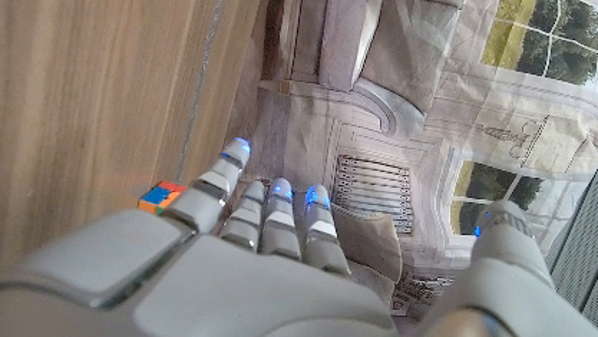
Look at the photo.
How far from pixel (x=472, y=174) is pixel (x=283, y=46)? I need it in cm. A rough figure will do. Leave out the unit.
47
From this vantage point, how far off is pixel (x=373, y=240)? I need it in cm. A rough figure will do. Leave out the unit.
66
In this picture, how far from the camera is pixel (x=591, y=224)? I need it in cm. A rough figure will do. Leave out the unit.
115
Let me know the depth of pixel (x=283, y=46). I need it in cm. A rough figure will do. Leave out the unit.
62
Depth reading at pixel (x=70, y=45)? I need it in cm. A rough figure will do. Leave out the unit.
18
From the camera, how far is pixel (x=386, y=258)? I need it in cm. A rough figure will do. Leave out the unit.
66
